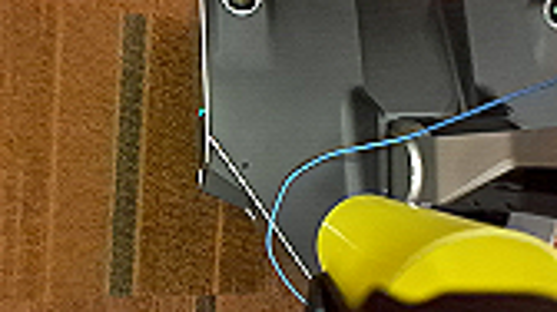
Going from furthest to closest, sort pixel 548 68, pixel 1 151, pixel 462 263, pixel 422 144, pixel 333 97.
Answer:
1. pixel 1 151
2. pixel 548 68
3. pixel 333 97
4. pixel 422 144
5. pixel 462 263

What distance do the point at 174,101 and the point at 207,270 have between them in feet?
1.317

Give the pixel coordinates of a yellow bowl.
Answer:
[432, 253]

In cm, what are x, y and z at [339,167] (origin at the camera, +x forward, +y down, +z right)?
(42.7, 1.6, 8.7)

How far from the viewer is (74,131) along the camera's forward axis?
64.8cm

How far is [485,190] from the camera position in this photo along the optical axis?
314 millimetres

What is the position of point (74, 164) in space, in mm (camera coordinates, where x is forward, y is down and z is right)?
(650, 18, -441)

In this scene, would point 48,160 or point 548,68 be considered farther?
point 48,160

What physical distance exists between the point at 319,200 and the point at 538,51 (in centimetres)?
46.4

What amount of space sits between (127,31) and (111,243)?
0.471 m

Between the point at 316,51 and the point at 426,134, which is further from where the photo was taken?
the point at 316,51

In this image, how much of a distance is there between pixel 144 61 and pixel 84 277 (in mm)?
494

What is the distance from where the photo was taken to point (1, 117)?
2.046ft

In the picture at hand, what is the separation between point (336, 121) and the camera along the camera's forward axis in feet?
1.430

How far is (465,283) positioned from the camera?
13.3 cm

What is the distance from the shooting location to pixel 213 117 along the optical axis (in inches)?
16.37

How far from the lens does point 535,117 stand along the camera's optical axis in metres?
0.491

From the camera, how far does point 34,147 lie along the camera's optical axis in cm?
63.6
